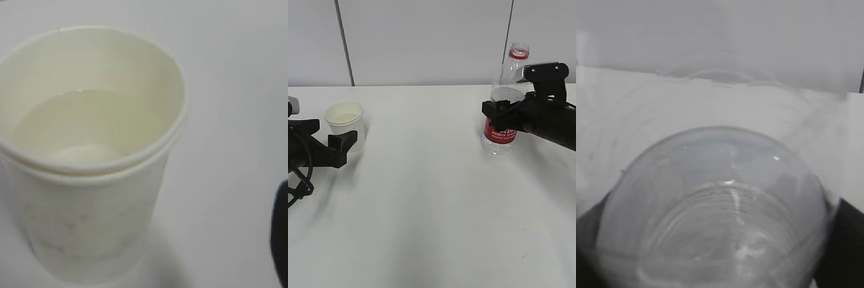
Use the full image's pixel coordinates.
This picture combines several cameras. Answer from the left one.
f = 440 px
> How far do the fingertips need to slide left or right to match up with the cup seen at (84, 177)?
1.4cm left.
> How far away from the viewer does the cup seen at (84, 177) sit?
Approx. 12.0cm.
